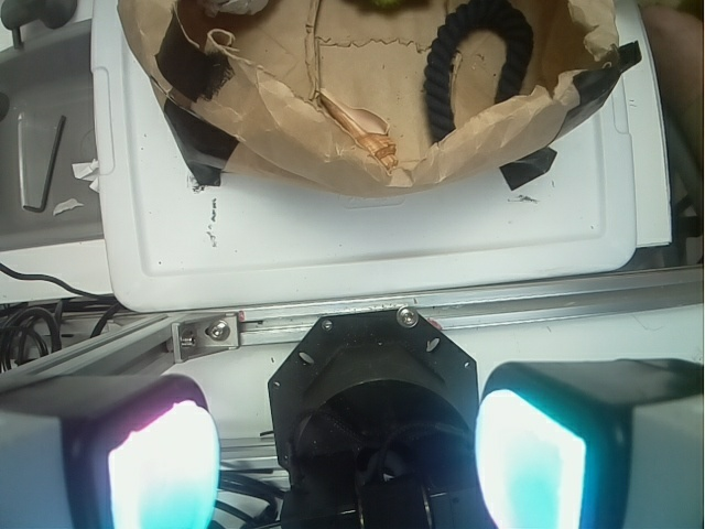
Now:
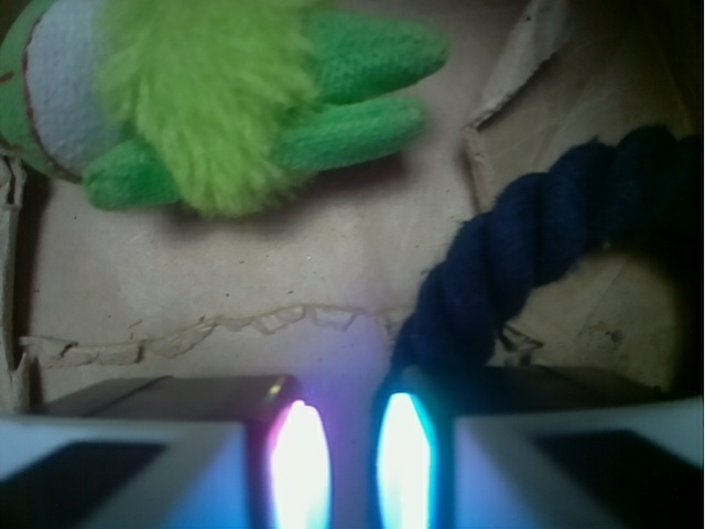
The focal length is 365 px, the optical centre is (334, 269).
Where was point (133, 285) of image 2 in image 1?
[353, 31]
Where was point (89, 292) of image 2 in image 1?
[340, 30]
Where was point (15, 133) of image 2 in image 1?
out of view
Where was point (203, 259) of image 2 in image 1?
[374, 28]
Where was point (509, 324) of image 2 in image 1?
[454, 60]
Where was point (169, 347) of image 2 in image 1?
[361, 48]
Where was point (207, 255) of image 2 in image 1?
[375, 27]
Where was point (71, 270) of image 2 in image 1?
[335, 23]
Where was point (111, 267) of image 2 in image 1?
[347, 25]
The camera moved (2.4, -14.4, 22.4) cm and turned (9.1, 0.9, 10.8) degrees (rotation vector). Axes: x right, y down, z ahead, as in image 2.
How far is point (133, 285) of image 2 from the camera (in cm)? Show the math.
Same point in image 1: (353, 31)
Lens distortion: too large to triangulate
Estimated depth ~ 7.8 cm
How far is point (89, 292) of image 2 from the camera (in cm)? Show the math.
Same point in image 1: (340, 30)
Lens distortion: too large to triangulate
Estimated depth ~ 7.8 cm
